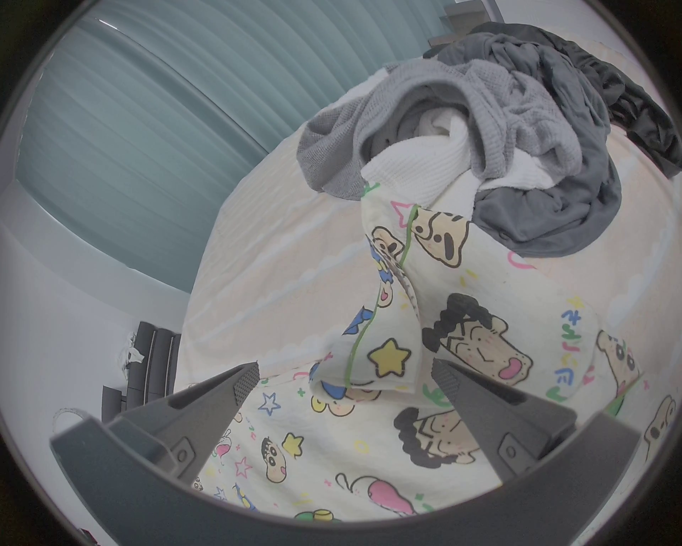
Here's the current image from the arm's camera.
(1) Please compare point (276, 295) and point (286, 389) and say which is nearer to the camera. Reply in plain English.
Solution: In the comparison between point (276, 295) and point (286, 389), the closer to the camera is point (286, 389).
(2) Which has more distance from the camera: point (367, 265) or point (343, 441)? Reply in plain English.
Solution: Looking at point (343, 441) and point (367, 265), the one further back is point (367, 265).
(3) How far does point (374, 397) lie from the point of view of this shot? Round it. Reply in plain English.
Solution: The camera depth at point (374, 397) is 10 cm.
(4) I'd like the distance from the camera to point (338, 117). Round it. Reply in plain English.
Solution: From the look of it, point (338, 117) is 17 cm from the camera.
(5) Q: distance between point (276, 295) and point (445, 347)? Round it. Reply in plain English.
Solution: Point (276, 295) and point (445, 347) are 19 cm apart.
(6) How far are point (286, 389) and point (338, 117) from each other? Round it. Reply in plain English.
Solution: Straight-line distance, point (286, 389) to point (338, 117): 29 cm.
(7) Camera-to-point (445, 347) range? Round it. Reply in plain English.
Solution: Point (445, 347) has a depth from the camera of 9 cm.
